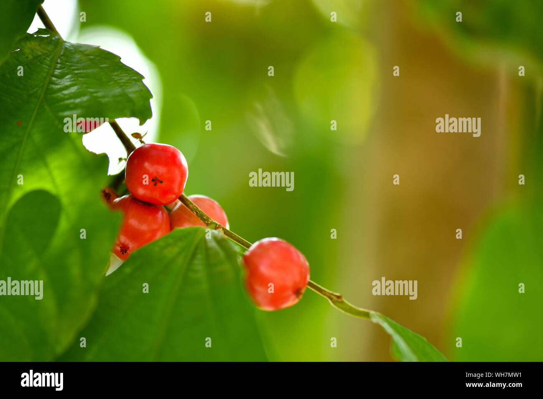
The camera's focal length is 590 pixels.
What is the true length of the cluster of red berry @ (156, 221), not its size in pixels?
6.7 cm
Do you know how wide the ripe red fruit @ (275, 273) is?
2.2 cm
